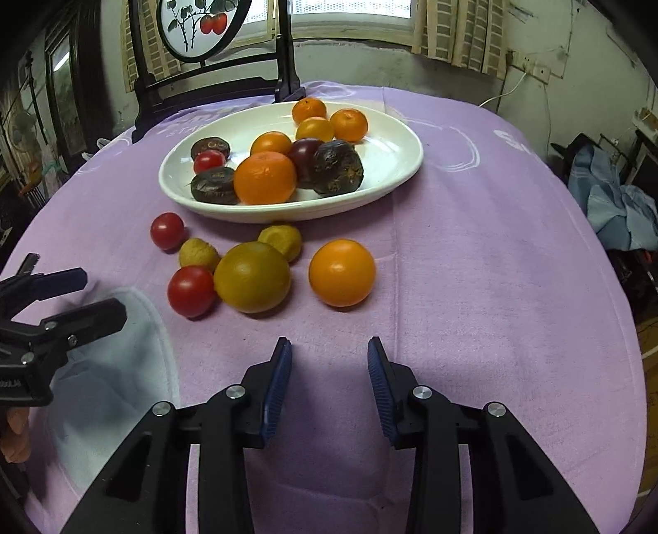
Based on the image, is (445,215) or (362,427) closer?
(362,427)

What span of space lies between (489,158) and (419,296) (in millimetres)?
236

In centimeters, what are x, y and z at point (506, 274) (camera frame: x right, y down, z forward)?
(12.2, 0.3, 14.6)

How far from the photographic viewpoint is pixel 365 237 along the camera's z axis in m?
0.17

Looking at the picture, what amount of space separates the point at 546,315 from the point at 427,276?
3.70 inches

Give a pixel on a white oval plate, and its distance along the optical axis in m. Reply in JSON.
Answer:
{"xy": [395, 151], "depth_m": 0.234}

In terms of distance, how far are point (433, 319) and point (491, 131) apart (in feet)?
1.21

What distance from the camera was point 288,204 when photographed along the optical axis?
141 millimetres

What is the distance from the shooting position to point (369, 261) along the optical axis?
12.8cm

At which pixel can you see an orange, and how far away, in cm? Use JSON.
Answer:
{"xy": [341, 273], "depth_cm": 12.4}

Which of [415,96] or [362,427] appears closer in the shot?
[362,427]

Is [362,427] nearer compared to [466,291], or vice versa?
[362,427]

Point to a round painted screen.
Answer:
[197, 23]

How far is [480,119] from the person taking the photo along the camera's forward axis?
34.4cm

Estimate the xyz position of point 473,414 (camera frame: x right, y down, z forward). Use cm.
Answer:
(4.7, 4.7, 6.3)

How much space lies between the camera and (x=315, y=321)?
0.14 m

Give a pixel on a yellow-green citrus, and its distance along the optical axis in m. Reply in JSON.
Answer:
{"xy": [252, 276], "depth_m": 0.121}

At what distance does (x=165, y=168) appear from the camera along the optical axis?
0.627 feet

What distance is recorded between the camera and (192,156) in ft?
0.73

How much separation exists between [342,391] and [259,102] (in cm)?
48.2

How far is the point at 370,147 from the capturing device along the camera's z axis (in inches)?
9.79
